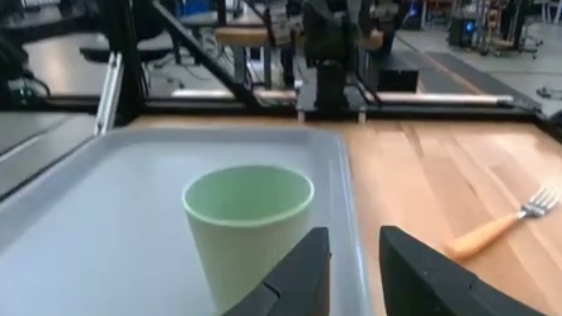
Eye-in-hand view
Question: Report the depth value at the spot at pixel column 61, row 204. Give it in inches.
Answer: Approximately 18.8 in

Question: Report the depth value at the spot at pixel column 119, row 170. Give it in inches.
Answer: Approximately 21.8 in

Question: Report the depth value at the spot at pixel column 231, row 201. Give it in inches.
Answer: Approximately 11.5 in

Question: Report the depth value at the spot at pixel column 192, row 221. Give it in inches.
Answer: Approximately 9.9 in

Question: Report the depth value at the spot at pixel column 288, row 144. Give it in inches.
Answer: Approximately 24.7 in

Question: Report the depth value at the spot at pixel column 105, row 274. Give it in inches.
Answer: Approximately 13.7 in

